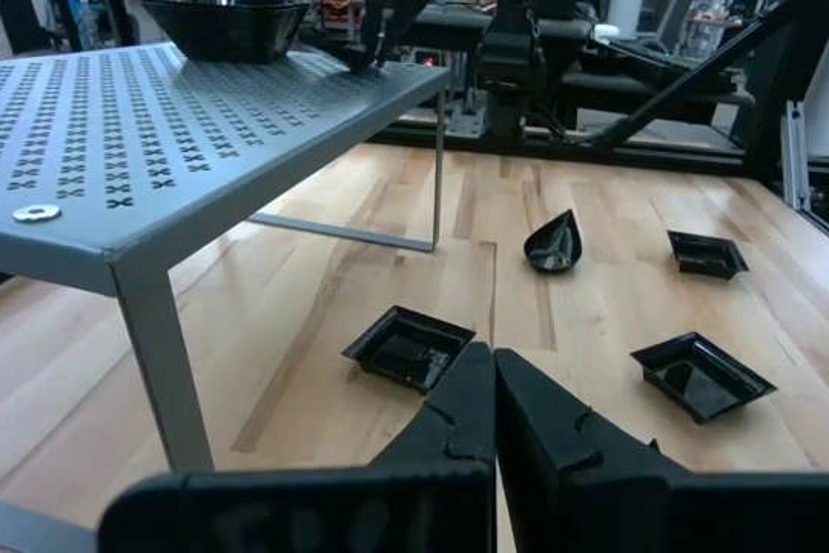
What's the left-right, up-down, front-back correction to get the jaws on the grey perforated rack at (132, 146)? Reply in plain English. -> To get to the grey perforated rack: 0.13 meters left, 0.04 meters up and 0.09 meters forward.
whats the distance to the square plate at (696, 374) from the gripper fingers
Reply in plain English. -> Distance is 0.26 meters.
